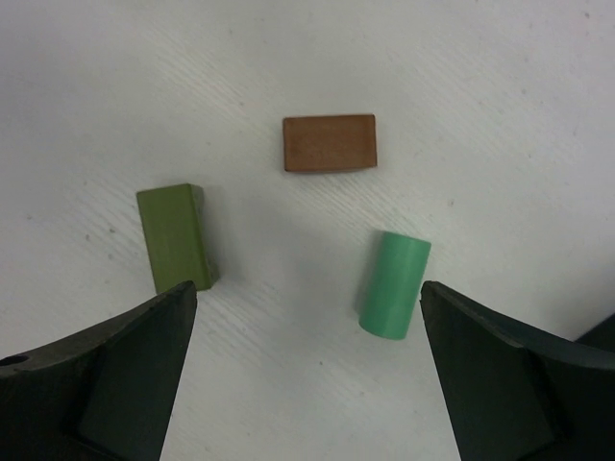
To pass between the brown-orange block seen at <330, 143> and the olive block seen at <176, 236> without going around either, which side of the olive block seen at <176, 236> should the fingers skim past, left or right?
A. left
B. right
B. right
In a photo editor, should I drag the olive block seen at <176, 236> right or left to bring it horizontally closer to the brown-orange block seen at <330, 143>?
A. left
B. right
B. right
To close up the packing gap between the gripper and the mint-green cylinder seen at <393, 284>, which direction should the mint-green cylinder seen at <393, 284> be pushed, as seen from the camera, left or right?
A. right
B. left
B. left
